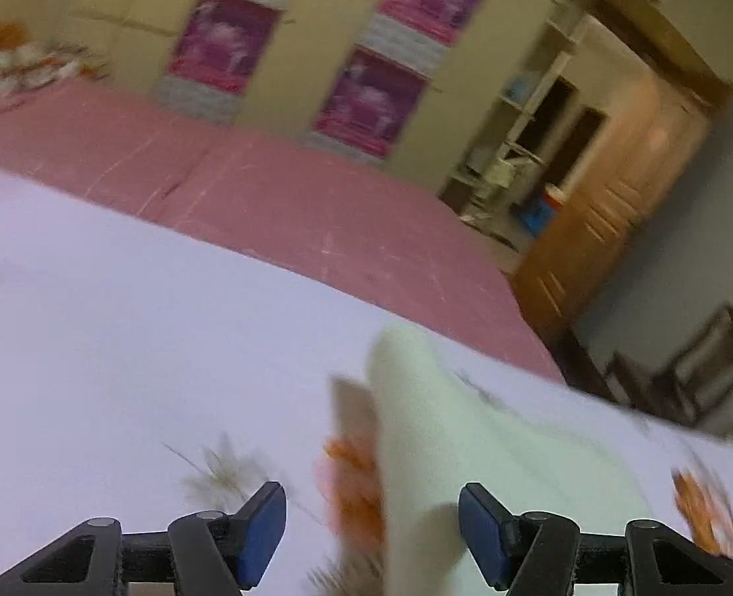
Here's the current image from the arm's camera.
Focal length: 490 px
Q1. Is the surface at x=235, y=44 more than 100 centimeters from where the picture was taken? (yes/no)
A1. yes

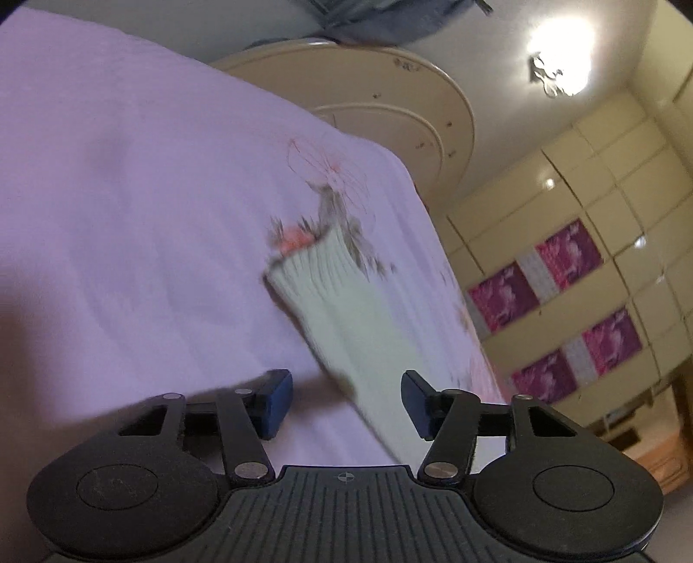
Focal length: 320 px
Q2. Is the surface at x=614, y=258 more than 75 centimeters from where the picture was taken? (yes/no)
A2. yes

